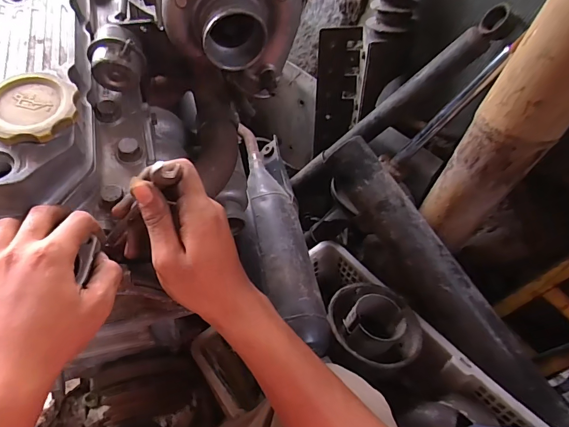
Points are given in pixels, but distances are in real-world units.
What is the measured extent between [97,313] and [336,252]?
1.808 ft

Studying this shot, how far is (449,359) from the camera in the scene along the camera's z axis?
1.947 feet

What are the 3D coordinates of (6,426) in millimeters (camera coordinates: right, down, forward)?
(-155, 119, 187)

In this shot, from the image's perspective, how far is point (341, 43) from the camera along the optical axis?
708 millimetres

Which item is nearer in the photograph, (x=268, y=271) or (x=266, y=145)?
(x=268, y=271)

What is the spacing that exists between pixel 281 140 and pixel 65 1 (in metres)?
0.697

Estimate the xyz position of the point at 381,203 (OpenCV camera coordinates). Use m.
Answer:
(0.149, -0.014, 0.612)

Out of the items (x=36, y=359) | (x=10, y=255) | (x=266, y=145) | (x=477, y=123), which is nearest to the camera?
(x=36, y=359)

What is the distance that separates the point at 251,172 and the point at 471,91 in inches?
15.42

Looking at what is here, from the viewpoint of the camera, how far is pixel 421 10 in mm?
646

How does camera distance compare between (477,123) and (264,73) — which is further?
(477,123)

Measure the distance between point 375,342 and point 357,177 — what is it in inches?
10.32

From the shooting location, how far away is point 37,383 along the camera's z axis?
0.207 metres

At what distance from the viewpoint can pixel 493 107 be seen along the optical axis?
507mm

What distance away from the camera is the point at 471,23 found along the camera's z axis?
0.579 metres

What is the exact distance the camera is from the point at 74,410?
687 mm

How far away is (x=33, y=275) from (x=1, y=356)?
0.051 metres

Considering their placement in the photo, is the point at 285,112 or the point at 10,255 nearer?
the point at 10,255

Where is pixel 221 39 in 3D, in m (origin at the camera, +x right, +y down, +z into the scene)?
(-0.065, -0.172, 0.383)

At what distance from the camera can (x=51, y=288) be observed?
22.7 cm

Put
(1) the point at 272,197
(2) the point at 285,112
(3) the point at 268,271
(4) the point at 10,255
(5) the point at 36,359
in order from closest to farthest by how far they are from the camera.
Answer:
(5) the point at 36,359
(4) the point at 10,255
(3) the point at 268,271
(1) the point at 272,197
(2) the point at 285,112

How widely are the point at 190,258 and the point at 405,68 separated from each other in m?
0.561

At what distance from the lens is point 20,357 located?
0.663 ft
